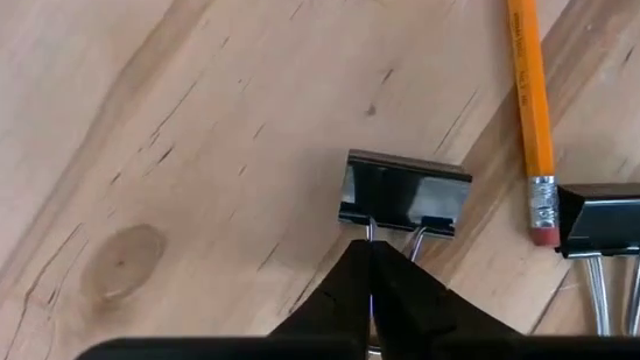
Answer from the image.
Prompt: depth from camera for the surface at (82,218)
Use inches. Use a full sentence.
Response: Along the camera's viewing axis, the surface at (82,218) is 3.8 inches out.

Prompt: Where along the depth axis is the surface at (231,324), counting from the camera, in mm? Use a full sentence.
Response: The camera sees the surface at (231,324) at a depth of 95 millimeters.

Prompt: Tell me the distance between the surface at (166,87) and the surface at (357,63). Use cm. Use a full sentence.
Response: In the real scene, the surface at (166,87) and the surface at (357,63) are separated by 4.6 centimeters, point to point.

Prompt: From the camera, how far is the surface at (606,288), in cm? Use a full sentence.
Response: From where the picture was taken, the surface at (606,288) is about 9.2 centimeters away.

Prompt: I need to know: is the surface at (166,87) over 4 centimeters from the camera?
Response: yes

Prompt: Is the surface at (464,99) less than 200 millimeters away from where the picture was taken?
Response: yes

